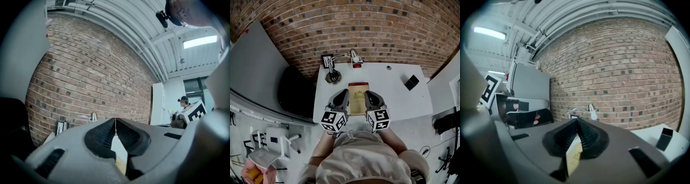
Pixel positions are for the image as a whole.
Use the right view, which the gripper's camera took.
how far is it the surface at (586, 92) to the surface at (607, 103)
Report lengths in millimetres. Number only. 240
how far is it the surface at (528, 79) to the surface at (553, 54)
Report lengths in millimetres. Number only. 741
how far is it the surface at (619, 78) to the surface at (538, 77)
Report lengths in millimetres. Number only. 922
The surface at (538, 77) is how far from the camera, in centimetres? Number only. 61.0
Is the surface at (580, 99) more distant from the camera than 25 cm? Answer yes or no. yes
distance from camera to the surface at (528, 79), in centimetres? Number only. 49.5
